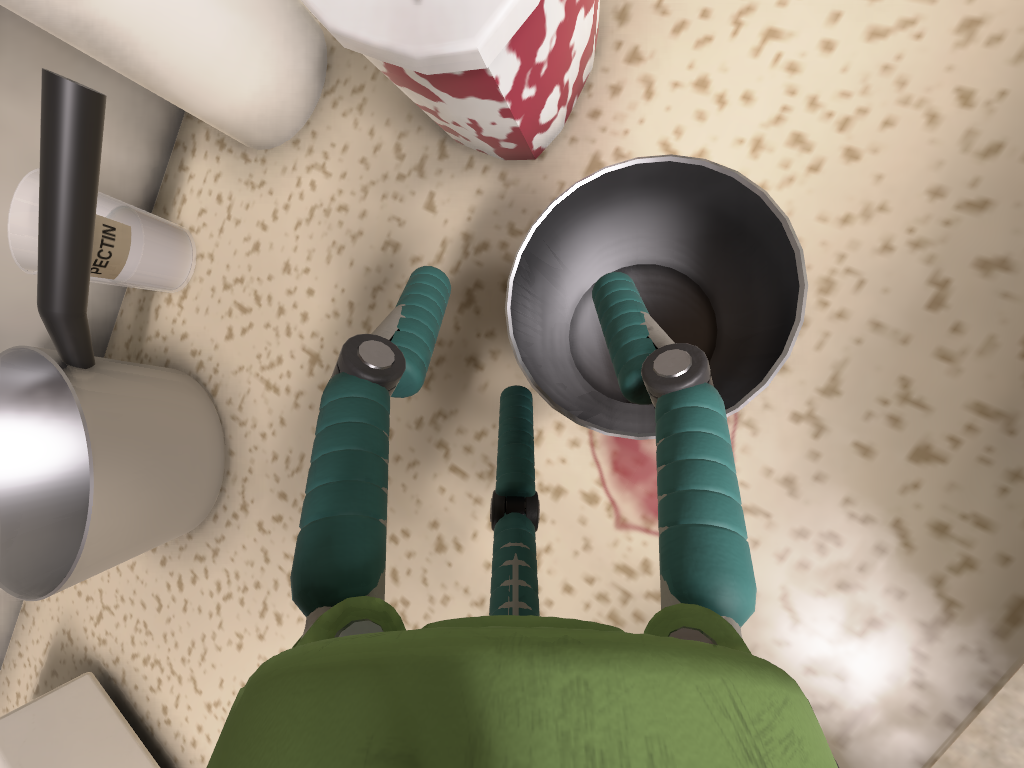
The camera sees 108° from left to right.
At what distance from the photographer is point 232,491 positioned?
0.30 m

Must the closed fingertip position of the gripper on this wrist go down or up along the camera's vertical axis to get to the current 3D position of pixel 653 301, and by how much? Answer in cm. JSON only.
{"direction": "up", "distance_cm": 3.1}

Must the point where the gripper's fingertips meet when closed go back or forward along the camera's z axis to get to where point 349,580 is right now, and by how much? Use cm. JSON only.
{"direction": "back", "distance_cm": 7.5}

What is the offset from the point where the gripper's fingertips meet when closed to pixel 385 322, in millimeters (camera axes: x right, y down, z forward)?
(-35, -3, -34)

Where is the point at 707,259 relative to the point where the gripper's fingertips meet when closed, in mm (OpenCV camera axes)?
(83, -42, 34)

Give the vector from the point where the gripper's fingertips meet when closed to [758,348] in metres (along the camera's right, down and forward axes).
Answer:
(0.081, 0.001, -0.003)

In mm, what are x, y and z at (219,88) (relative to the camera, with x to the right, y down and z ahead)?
(-185, -187, 236)

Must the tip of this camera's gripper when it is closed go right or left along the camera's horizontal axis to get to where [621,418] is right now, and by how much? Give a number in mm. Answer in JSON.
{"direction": "right", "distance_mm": 40}

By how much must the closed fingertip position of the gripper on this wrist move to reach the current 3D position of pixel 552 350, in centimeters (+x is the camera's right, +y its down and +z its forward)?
(1.6, -0.3, 4.7)

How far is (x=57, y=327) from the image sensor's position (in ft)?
0.74

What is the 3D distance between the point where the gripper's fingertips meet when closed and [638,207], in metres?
0.07

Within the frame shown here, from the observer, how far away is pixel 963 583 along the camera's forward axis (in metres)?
0.16

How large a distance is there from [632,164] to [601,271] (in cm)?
8.2

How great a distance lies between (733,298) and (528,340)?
91mm

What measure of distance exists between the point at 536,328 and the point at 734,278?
82 millimetres

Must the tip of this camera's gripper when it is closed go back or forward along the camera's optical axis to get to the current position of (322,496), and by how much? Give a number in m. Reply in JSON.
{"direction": "back", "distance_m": 0.068}

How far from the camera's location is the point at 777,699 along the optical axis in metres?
0.04

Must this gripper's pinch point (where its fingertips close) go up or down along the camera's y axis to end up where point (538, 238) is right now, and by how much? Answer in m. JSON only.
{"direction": "up", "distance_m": 0.040}

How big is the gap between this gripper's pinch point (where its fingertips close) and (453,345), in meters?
0.12

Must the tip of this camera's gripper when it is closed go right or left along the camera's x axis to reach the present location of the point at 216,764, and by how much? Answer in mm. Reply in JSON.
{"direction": "left", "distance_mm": 33}
